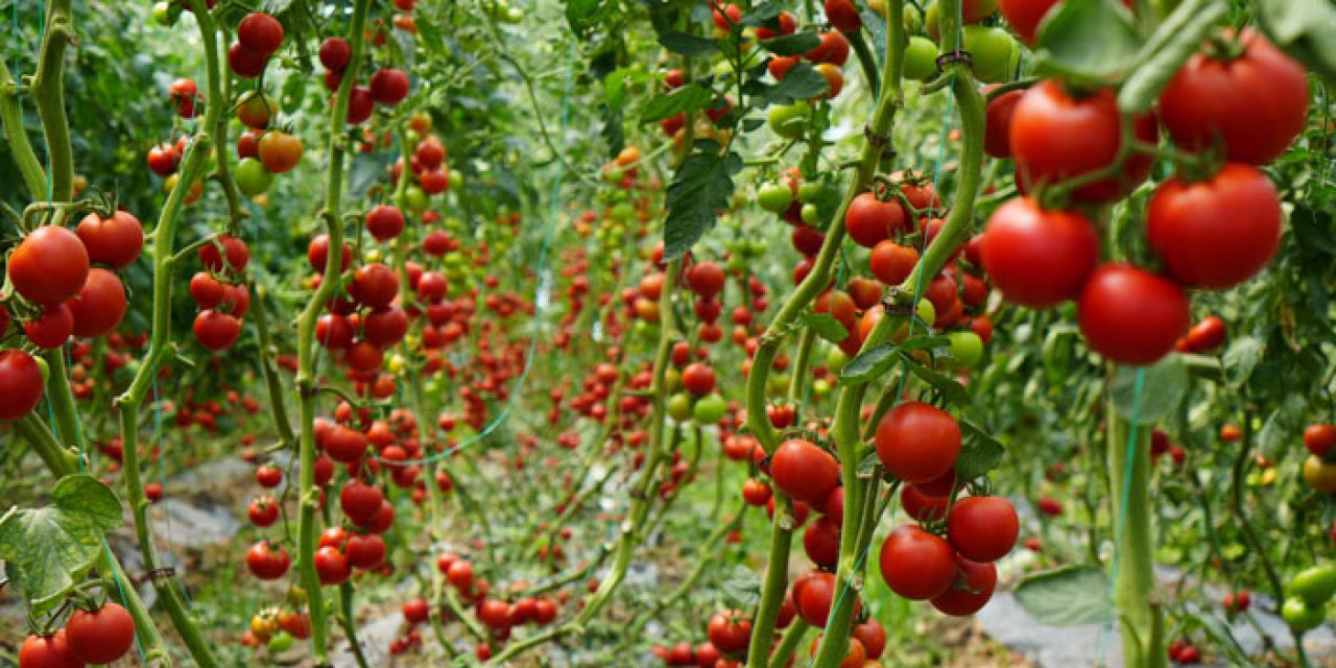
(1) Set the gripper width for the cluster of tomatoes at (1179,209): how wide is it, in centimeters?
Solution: About 14.8 centimeters, judging by the image.
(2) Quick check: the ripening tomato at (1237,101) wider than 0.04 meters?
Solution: yes
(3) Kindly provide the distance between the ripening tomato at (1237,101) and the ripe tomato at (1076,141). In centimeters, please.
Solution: Around 6.6 centimeters, point to point.
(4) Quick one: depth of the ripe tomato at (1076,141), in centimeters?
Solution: Close to 50.7 centimeters.
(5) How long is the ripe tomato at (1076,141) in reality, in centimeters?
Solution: About 6.1 centimeters, I think.
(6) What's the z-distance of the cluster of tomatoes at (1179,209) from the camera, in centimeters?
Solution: The cluster of tomatoes at (1179,209) sits about 51.3 centimeters away.
